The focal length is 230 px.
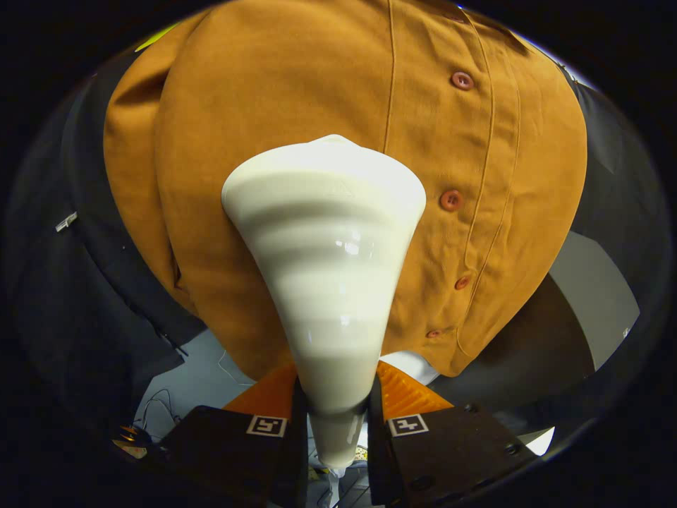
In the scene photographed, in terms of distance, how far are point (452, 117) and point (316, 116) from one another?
76mm

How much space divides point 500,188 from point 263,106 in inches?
6.10

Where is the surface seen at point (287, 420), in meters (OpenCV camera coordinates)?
(-0.020, 0.072, 0.064)

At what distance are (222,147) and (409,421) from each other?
0.545 feet

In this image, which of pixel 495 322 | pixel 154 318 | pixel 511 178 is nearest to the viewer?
pixel 511 178

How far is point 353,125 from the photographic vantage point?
10.4 centimetres

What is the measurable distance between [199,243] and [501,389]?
39.5cm

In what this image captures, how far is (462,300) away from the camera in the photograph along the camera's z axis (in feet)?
0.58

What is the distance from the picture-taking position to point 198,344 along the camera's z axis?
1.05 meters

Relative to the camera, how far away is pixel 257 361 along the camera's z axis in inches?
8.27

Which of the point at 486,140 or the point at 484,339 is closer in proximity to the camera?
the point at 486,140

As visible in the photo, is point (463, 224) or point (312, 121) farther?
point (463, 224)

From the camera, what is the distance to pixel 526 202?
0.13 m

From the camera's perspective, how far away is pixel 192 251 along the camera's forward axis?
0.447ft

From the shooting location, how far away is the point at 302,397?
8.9cm

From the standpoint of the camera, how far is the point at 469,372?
27.2 centimetres

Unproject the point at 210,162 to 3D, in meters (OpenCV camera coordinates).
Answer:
(-0.070, -0.058, 0.104)

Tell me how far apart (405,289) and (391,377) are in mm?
79

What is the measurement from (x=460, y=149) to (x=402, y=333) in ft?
0.59

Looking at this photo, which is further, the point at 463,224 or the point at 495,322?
the point at 495,322

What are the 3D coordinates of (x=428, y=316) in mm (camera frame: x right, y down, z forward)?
(79, 62, 184)

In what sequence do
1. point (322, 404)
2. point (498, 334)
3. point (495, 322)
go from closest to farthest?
point (322, 404) < point (495, 322) < point (498, 334)

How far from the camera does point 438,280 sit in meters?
0.16
